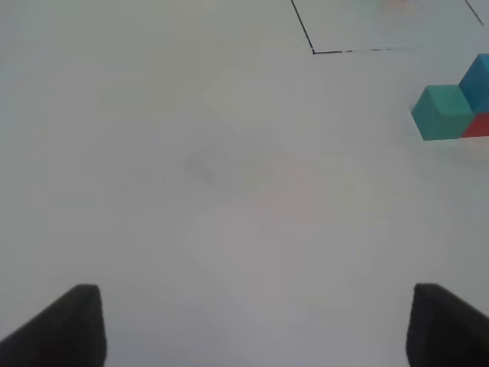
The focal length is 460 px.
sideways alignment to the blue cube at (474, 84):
Right: 21.8 cm.
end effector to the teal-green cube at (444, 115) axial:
34.0 cm.
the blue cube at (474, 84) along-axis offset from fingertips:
35.3 cm.
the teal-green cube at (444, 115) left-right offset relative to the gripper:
Right: 18.8 cm.
